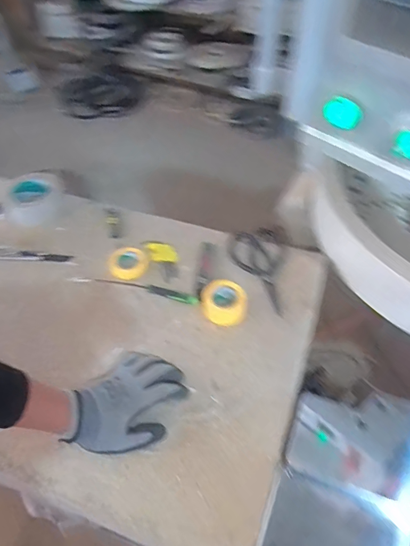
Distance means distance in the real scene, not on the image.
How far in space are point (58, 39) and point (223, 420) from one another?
86.22 inches

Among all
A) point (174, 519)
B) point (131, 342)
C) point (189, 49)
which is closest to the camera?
point (174, 519)

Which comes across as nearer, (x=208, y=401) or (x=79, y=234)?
(x=208, y=401)

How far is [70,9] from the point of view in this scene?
1963 millimetres

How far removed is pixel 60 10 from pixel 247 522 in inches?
85.17

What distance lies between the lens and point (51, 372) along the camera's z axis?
654 mm

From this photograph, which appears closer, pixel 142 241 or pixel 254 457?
pixel 254 457

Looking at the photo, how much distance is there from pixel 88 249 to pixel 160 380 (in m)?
0.34

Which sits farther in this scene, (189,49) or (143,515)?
(189,49)

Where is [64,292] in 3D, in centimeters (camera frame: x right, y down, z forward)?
(-24.4, 3.4, 73.9)

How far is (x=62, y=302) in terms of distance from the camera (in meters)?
0.72

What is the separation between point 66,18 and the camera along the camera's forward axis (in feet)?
6.63

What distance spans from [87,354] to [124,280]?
146 millimetres

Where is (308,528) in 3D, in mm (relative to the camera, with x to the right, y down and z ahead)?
(124, 307, 513)

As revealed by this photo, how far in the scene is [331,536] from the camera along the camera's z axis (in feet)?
1.65

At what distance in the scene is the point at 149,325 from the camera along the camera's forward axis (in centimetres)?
69.2

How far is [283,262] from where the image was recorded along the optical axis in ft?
2.50

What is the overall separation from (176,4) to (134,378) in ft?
7.79

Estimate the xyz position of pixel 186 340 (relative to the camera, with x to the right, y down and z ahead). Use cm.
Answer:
(-2.9, 10.6, 67.5)

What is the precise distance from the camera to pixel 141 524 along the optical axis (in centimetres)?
52.5

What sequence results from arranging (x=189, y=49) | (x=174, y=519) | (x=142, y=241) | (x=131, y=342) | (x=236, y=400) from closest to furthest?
(x=174, y=519) < (x=236, y=400) < (x=131, y=342) < (x=142, y=241) < (x=189, y=49)

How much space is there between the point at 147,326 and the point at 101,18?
6.675 feet

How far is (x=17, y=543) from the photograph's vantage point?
1210 millimetres
